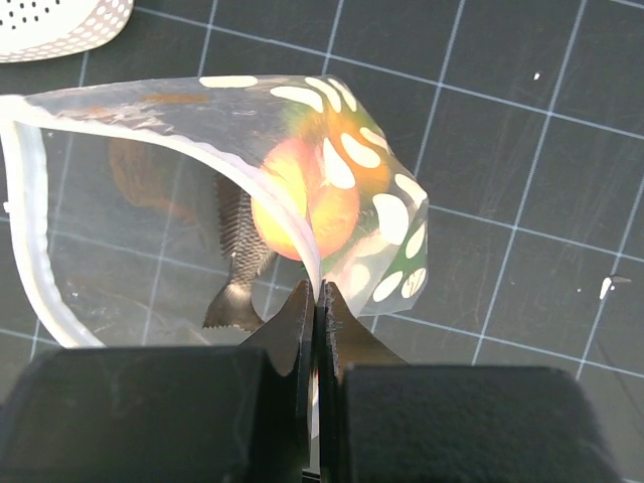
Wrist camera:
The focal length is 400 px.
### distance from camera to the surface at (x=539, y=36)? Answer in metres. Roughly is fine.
around 0.35 m

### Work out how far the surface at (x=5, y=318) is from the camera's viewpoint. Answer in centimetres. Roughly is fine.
around 38 cm

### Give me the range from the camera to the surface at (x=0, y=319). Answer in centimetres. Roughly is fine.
around 38 cm

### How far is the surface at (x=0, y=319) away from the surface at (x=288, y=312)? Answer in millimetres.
around 413 mm

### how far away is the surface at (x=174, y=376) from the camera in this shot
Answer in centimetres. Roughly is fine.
around 3 cm

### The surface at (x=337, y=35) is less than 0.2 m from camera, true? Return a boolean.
false

